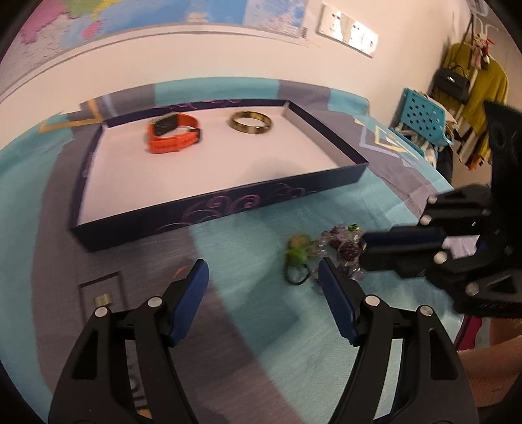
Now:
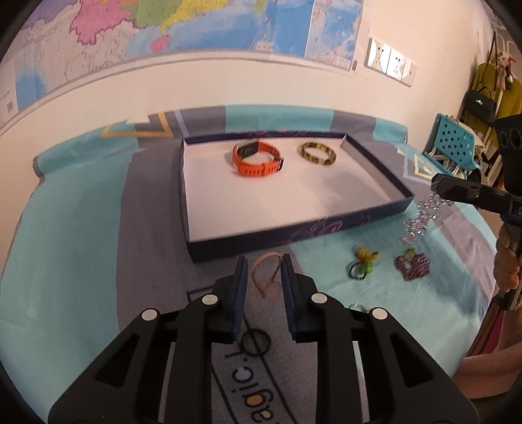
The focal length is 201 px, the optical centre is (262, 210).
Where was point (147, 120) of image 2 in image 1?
[78, 108]
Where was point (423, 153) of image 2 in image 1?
[388, 128]
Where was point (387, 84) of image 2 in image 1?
[343, 52]
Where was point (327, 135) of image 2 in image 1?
[266, 102]
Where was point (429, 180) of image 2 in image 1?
[392, 151]
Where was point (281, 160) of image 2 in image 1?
[198, 130]
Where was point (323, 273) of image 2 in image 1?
[230, 263]
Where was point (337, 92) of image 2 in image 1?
[283, 60]
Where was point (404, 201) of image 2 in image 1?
[354, 167]
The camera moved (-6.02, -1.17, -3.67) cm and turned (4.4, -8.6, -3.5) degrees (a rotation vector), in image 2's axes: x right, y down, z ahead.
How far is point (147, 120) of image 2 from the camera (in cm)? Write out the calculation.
Same point in image 1: (78, 108)
Lens distortion: too large to triangulate
Depth by eye ≈ 28.3 cm
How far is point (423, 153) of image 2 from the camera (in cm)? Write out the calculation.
Same point in image 1: (388, 128)
Lens distortion: too large to triangulate
Depth by eye ≈ 70.9 cm
